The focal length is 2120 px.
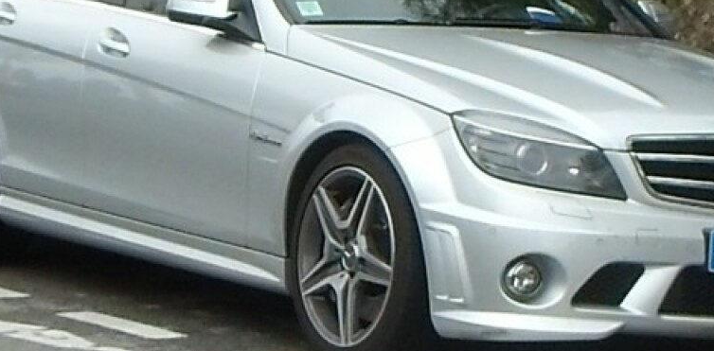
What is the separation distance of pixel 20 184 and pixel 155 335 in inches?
45.4

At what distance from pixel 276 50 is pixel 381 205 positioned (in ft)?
2.65

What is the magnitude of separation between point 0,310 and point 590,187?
260 cm

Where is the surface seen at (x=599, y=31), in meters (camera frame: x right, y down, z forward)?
(0.88, -0.52, 7.69)

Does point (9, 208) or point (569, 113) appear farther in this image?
point (9, 208)

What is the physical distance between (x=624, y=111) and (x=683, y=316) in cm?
64

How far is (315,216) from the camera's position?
6.71 meters

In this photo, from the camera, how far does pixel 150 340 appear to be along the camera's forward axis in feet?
24.0

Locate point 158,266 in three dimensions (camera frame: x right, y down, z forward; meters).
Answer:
(-0.83, 0.38, 8.98)

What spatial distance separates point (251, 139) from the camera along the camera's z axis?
6969 millimetres

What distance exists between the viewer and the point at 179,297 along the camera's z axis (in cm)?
825

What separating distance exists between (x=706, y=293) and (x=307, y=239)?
4.26 feet

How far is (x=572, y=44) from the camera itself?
7205 millimetres

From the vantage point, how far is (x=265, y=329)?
24.9 ft

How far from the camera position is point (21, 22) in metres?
8.32

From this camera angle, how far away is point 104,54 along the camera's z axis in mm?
7745

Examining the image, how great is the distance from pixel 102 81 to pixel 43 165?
53cm

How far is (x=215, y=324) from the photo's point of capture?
25.1 ft

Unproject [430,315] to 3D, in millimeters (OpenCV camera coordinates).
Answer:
(219, 418, 6332)

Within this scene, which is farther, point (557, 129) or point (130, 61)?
point (130, 61)

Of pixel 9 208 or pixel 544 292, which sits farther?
pixel 9 208
